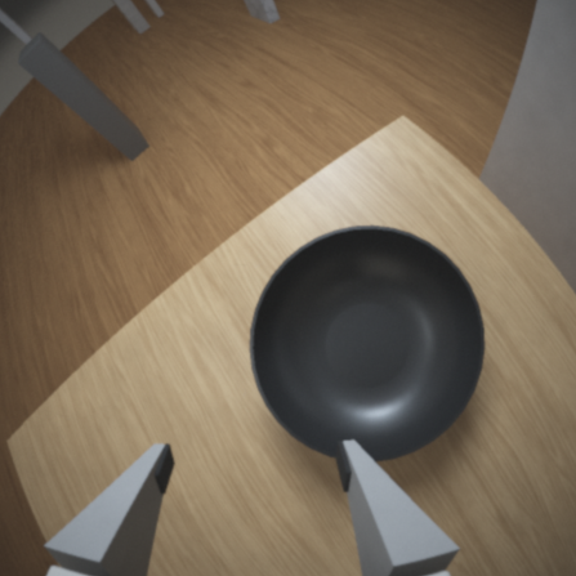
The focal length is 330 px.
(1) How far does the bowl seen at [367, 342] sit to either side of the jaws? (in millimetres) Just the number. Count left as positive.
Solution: -91
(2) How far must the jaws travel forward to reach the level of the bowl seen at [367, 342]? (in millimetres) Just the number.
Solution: 133
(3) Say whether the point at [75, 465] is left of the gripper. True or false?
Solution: true
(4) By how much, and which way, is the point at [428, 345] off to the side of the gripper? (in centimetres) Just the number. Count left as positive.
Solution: -13.8
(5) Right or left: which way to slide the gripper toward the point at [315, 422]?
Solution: right
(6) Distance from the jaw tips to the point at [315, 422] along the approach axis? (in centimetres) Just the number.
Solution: 9.7
